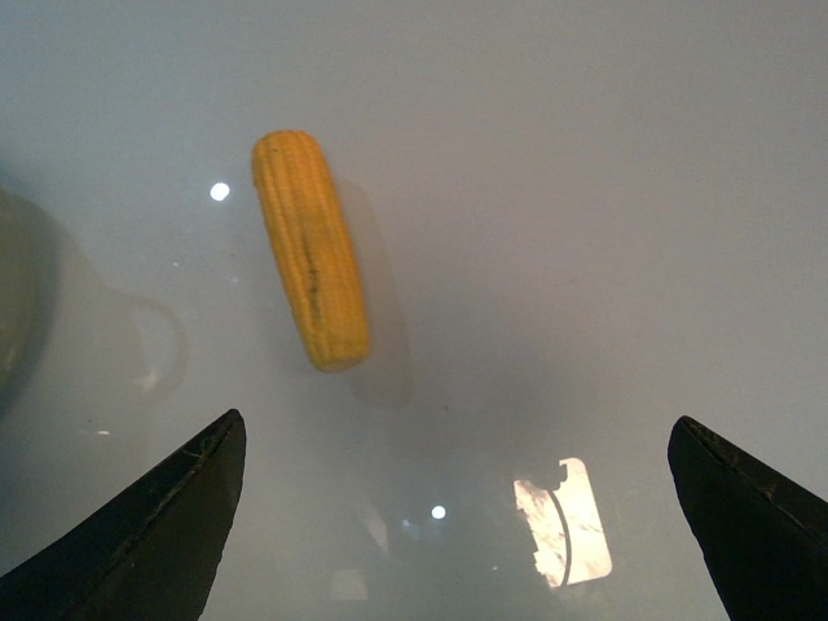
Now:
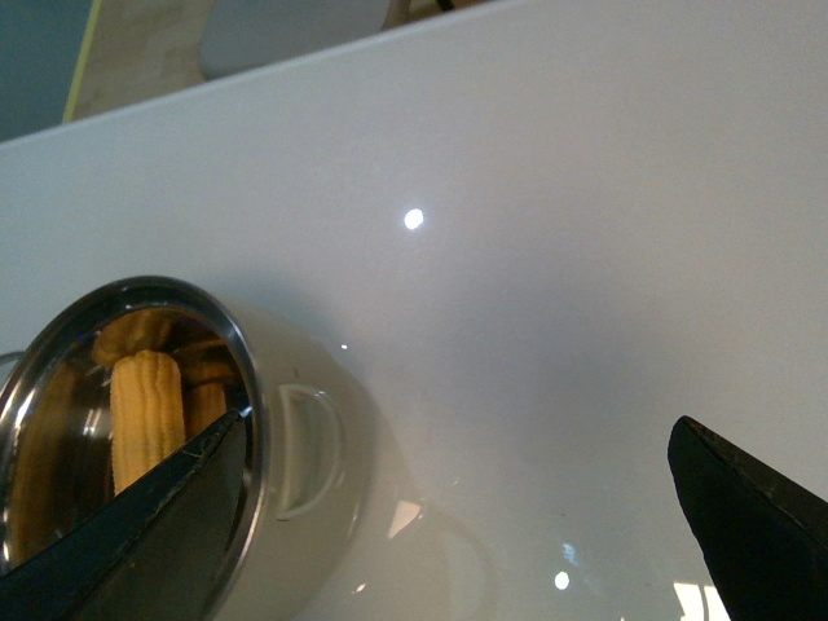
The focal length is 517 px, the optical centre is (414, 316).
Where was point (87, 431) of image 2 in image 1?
out of view
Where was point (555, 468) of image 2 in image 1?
[199, 216]
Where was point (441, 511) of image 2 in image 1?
[101, 284]
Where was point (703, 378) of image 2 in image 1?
[312, 112]
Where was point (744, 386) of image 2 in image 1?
[342, 109]
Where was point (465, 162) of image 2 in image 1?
out of view
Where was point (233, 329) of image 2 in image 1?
out of view
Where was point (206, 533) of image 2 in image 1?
on the gripper
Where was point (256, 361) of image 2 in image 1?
out of view
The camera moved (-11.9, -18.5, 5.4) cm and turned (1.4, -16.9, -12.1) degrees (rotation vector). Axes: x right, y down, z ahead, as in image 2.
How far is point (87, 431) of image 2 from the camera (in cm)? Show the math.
Same point in image 1: out of view, so can't triangulate
Depth ≈ 38.2 cm
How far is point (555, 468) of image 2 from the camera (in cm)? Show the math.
Same point in image 1: (199, 216)
Lens distortion: small
Corrected for the turn = (199, 216) rotated by (-1.4, 16.9, 12.1) degrees = (384, 211)
Disparity in y = 211 − 468 = -257 px
Pixels from centre = 211 − 316 = -105 px
Depth = (focal length × move down − pixels from centre × move ahead) ÷ disparity = (517 × (-18.5) − (-105) × 5.4) ÷ (-257) = (-9564.5 − (-567)) ÷ (-257) = -8997.5 ÷ (-257) = 35.0 cm
